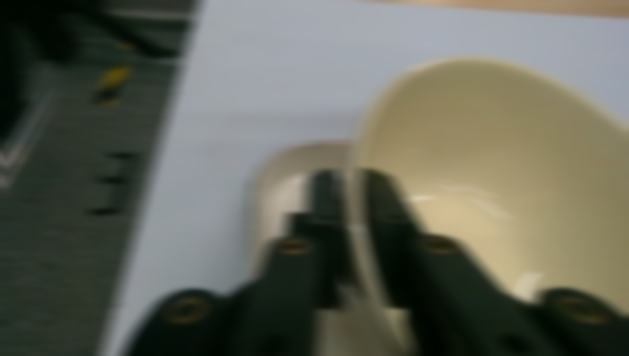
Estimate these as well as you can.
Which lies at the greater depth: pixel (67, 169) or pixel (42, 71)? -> pixel (42, 71)
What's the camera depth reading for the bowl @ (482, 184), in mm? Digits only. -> 136
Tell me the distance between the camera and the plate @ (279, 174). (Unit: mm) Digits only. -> 161
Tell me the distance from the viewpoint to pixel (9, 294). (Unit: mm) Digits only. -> 690
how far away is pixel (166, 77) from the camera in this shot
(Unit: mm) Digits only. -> 1085
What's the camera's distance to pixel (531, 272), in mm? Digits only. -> 118
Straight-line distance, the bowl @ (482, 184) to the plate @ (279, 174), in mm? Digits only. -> 92
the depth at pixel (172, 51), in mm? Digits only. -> 1134
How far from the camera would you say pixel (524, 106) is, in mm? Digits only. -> 111
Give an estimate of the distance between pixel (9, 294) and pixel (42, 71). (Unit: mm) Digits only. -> 722
